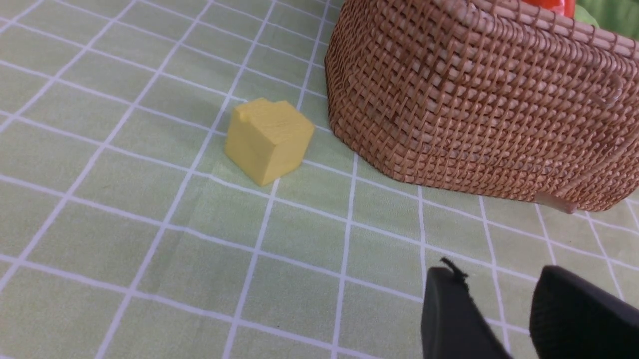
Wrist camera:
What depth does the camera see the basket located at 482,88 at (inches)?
10.1 inches.

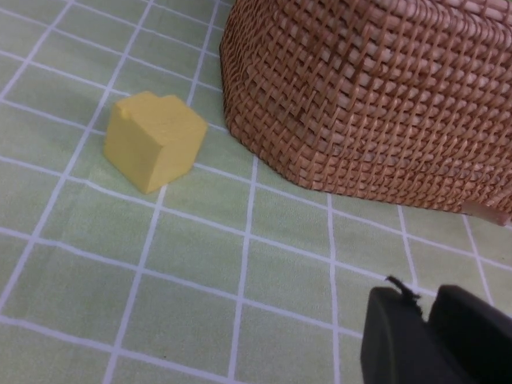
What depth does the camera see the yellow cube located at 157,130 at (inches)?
9.7 inches.

